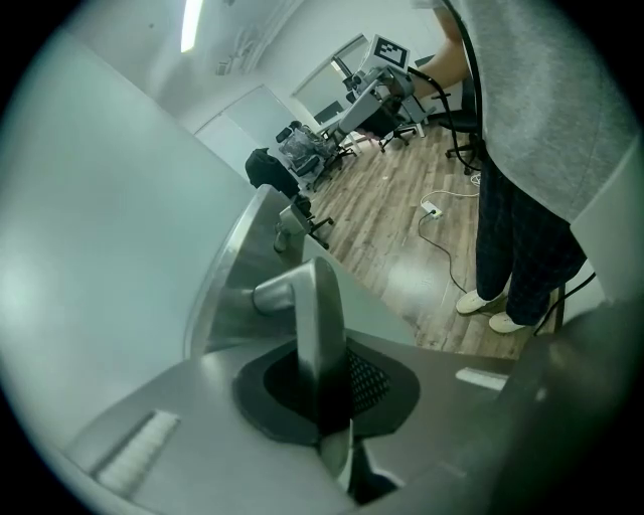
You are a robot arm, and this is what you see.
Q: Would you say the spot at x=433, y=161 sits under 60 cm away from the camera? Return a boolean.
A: false
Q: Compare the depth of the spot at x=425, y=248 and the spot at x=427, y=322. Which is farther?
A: The spot at x=425, y=248, it's more distant.
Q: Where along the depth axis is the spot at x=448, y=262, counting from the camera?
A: Somewhere near 77.8 cm.
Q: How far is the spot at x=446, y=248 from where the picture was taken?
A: Maybe 81.8 cm.
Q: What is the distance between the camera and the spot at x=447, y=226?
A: Around 87.0 cm.
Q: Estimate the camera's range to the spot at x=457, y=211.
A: Depth: 85.7 cm.
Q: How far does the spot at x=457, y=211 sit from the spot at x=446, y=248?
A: Roughly 33.1 cm in a straight line.
